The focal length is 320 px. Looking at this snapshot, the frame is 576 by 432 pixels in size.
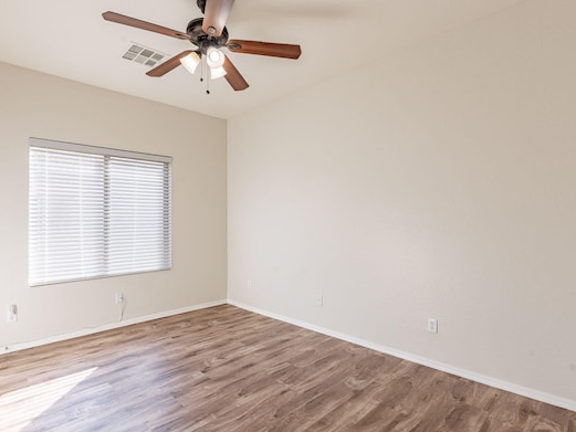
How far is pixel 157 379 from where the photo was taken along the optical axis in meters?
2.52

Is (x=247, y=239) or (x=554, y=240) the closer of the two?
(x=554, y=240)

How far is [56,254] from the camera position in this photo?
3.33 metres

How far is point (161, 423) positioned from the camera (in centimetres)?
198

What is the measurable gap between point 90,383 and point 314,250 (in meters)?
2.47

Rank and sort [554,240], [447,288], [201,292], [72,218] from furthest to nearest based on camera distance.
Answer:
[201,292] → [72,218] → [447,288] → [554,240]

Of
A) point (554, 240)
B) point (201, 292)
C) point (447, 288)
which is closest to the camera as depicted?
point (554, 240)

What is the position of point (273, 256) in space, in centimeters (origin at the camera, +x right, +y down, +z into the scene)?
(-20, 54, 425)

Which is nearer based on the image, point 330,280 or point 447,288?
point 447,288

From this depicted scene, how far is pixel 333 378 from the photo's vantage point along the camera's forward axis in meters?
2.63

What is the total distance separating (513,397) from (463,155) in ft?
6.02

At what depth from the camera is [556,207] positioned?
7.59 ft

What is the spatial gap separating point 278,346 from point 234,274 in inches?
69.5

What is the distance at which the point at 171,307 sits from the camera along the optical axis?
13.9 ft

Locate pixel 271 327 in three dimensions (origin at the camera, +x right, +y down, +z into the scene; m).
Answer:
(-0.21, 1.33, 3.82)

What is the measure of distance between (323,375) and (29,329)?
2957 millimetres

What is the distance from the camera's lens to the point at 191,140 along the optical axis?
14.7ft

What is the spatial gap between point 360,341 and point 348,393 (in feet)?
3.26

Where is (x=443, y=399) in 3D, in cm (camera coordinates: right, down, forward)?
(110, 131, 235)

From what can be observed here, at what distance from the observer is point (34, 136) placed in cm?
316

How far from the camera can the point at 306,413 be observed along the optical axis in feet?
7.01

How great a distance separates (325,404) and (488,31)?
10.0 ft
